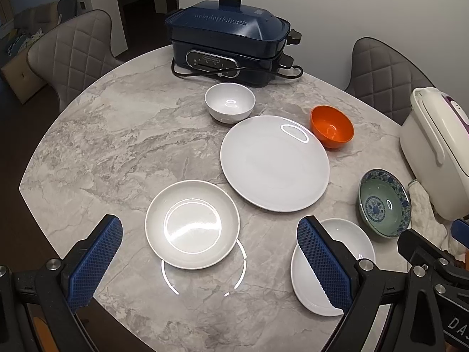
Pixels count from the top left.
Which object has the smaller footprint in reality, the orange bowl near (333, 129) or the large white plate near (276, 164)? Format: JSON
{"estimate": "orange bowl"}
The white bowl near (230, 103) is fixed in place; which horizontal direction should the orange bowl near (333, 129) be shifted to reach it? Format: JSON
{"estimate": "left"}
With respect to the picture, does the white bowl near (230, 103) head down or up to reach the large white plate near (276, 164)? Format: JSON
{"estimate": "down"}
